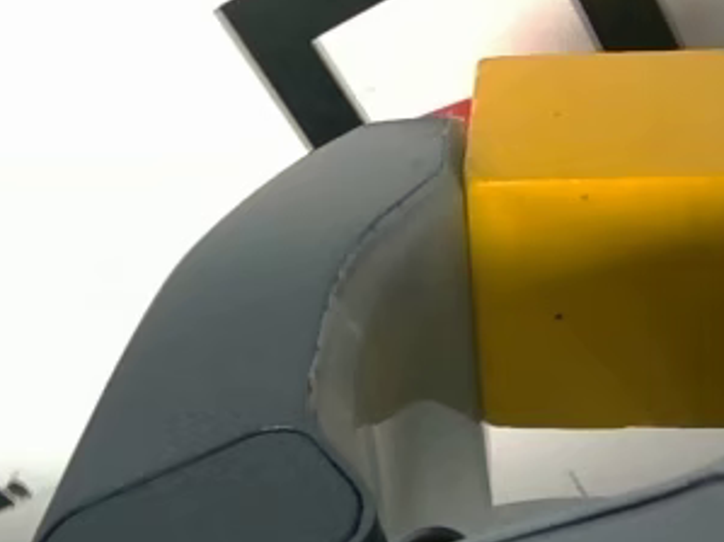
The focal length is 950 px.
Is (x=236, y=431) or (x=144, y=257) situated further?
(x=144, y=257)

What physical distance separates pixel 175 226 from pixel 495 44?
10.5 centimetres

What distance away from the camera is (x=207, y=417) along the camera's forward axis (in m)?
0.080

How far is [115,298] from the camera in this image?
29.1 centimetres

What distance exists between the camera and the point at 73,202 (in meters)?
0.275

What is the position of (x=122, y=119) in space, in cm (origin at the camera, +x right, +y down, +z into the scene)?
(-6.3, -4.1, 25.8)

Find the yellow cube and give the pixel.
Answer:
[623,238]

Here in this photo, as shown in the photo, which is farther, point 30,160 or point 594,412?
point 30,160

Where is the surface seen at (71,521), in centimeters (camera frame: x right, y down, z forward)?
(-2.1, 1.9, 7.4)

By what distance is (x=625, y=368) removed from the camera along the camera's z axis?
0.114m

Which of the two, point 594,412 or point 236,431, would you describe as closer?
point 236,431

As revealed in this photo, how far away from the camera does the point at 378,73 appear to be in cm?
23.9

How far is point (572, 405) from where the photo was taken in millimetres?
118

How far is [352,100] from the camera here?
24.4 cm

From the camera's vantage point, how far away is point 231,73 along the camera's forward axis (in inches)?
9.67

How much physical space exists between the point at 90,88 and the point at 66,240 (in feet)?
0.164

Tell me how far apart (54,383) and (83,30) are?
4.76 inches

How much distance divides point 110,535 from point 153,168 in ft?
0.662
